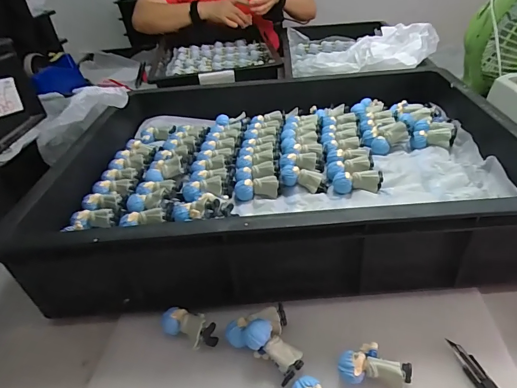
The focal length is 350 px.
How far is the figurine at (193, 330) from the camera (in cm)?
36.7
